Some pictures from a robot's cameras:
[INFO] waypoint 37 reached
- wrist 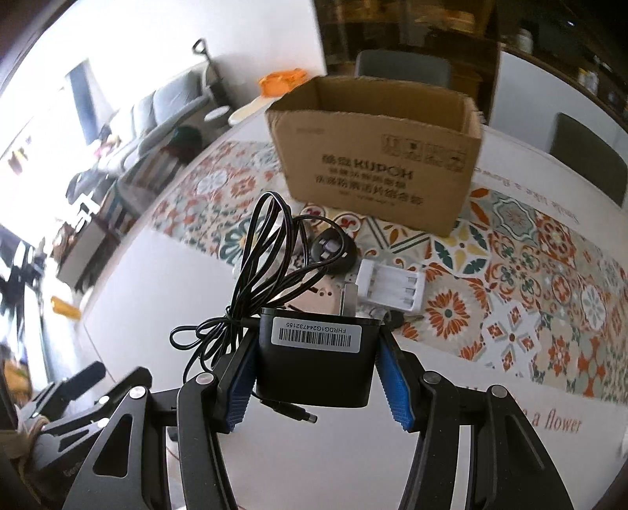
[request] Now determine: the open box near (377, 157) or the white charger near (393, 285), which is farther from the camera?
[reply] the white charger
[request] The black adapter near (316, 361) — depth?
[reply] approximately 9.3 centimeters
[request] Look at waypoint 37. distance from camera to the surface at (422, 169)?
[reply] approximately 20.6 centimeters
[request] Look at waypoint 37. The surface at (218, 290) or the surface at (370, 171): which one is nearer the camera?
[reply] the surface at (370, 171)
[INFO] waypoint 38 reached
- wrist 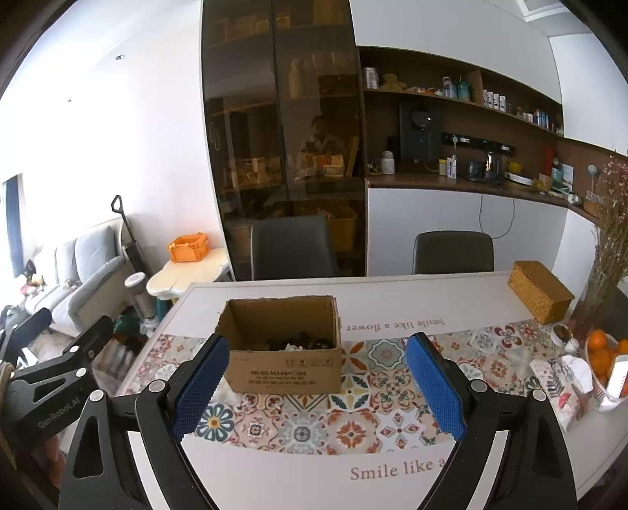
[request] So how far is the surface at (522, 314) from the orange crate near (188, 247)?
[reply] approximately 189.3 centimeters
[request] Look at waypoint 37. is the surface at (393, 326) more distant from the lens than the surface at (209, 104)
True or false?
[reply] false
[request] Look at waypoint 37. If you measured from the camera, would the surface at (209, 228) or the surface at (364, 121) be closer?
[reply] the surface at (364, 121)
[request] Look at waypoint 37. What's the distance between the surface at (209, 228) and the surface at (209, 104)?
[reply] approximately 194.9 centimeters
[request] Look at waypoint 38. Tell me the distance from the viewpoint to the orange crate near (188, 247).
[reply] approximately 155.3 centimeters
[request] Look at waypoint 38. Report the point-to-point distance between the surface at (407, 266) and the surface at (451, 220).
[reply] approximately 36.2 centimeters
